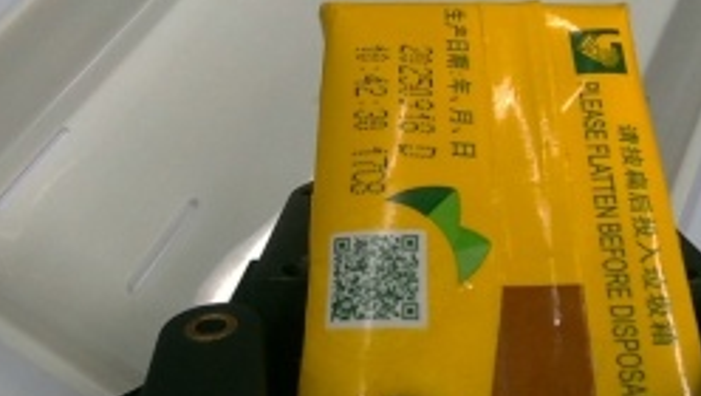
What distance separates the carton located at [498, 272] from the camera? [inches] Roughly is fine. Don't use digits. three inches
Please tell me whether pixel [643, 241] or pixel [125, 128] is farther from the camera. pixel [125, 128]
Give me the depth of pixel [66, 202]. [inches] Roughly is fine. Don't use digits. eight inches
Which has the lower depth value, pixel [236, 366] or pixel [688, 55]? pixel [236, 366]
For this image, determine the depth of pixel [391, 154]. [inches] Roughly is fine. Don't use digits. three inches
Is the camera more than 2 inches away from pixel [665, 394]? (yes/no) yes
